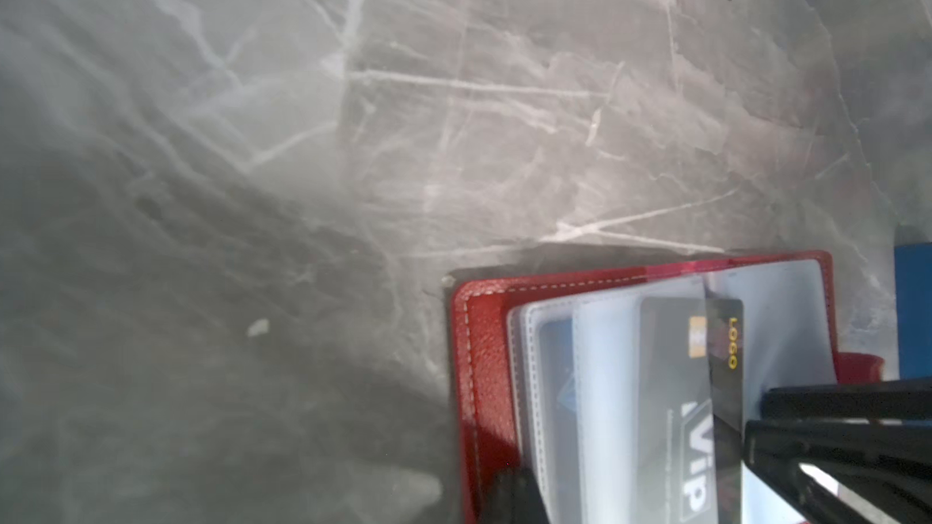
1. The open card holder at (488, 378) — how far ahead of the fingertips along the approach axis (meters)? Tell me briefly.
0.008 m forward.
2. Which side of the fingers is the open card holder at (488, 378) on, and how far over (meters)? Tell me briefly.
Should be 0.006 m to the left.
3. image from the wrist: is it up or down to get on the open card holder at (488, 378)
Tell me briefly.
Go up to aim at the open card holder at (488, 378).
